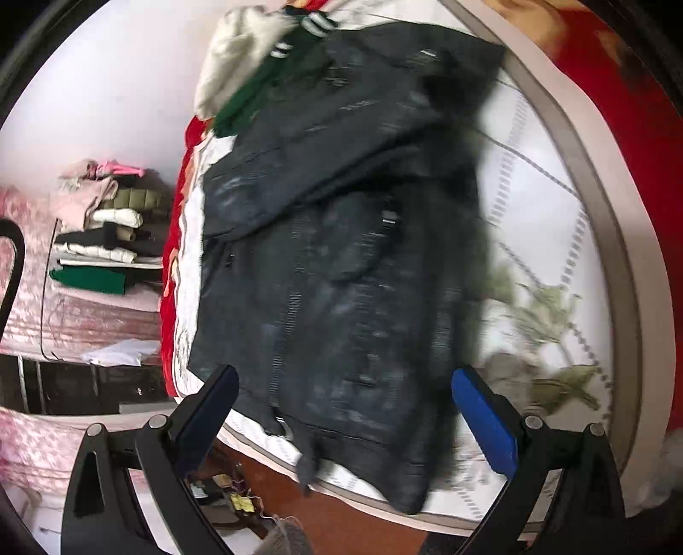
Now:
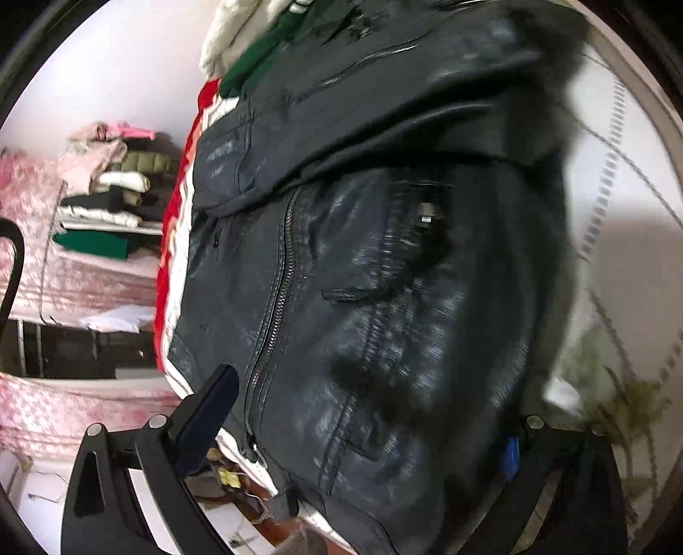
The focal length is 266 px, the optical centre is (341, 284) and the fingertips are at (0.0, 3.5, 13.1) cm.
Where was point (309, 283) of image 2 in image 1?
[316, 276]
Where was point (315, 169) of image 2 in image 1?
[311, 197]
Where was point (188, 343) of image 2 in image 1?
[207, 352]
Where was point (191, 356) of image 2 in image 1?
[210, 362]
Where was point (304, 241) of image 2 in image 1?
[310, 247]
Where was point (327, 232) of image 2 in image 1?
[325, 239]
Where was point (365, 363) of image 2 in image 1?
[361, 320]
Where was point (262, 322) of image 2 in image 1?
[282, 314]
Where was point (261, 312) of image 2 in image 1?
[282, 306]
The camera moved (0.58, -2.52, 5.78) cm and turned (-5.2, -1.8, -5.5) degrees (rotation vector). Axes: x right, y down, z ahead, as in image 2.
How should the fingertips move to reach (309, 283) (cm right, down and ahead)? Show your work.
Match in image 1: (316, 276)
Lens distortion: small
Without the rotation = (316, 276) rotated by (5.2, 1.8, 5.5) degrees = (326, 250)
Disparity in y = 250 − 283 = -33 px
Pixels from centre = 250 − 284 = -34 px
Depth = (focal length × move down − pixels from centre × move ahead) ÷ disparity = (266 × (-2.52) − (-34) × 5.78) ÷ (-33) = (-670.32 − (-196.52)) ÷ (-33) = -473.8 ÷ (-33) = 14.4 cm
Right of the camera = (x − centre x) × depth ÷ focal length = (309 − 341) × 14.4 ÷ 266 = -1.7 cm
Down from the camera = (y − centre y) × depth ÷ focal length = (283 − 284) × 14.4 ÷ 266 = -0.1 cm
Offset = (right, down, depth) − fingertips = (-1.7, -0.1, 14.4) − (0.0, 3.5, 13.1) = (-1.7, -3.6, 1.3) cm
Would the fingertips close on that exact spot? no
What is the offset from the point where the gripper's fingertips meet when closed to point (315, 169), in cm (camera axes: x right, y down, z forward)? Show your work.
Match in image 1: (311, 197)
Lens distortion: too large to triangulate
Depth by eye ≈ 14.4 cm
Right of the camera ≈ -1.5 cm
Down from the camera ≈ -6.7 cm
Offset = (right, down, depth) − fingertips = (-1.5, -6.7, 14.4) − (0.0, 3.5, 13.1) = (-1.5, -10.2, 1.3) cm
Would the fingertips close on that exact spot? no
